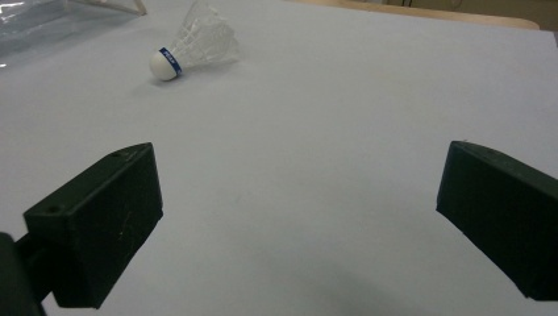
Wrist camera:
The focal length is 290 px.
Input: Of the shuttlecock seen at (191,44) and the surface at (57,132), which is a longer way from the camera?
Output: shuttlecock seen at (191,44)
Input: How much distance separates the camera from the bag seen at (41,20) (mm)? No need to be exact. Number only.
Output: 419
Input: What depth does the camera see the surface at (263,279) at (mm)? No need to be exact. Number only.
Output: 134
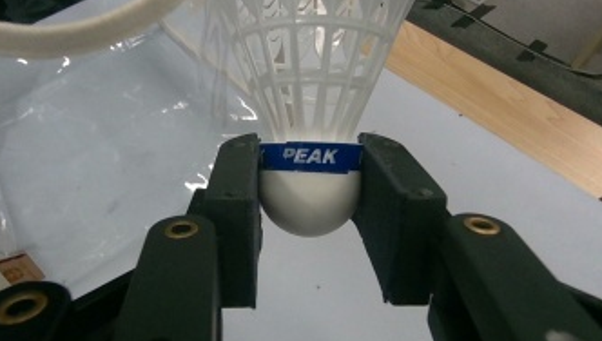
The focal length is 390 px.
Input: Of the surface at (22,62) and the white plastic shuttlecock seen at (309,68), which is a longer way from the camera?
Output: surface at (22,62)
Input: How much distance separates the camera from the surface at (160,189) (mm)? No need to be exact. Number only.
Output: 307
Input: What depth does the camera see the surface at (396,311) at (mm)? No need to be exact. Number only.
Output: 264
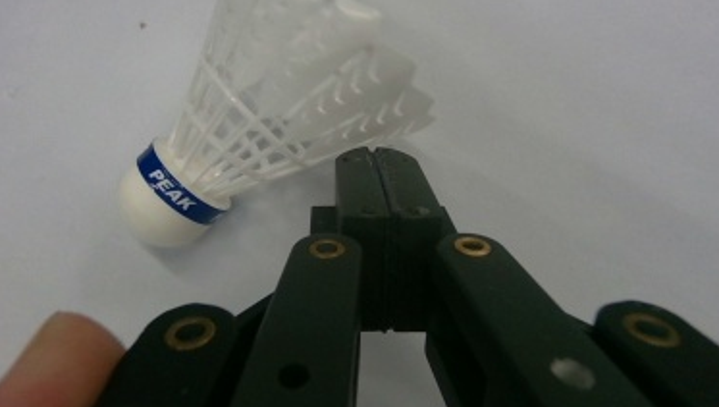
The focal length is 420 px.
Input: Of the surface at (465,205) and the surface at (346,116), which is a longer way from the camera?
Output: surface at (465,205)
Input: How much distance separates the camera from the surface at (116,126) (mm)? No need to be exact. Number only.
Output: 130
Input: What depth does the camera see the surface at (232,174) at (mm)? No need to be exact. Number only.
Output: 109
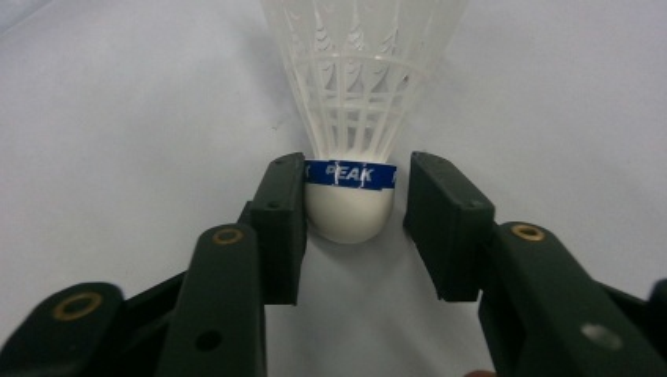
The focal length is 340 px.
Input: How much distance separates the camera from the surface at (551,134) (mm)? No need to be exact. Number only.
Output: 114
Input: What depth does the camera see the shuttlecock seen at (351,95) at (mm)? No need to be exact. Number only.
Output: 99
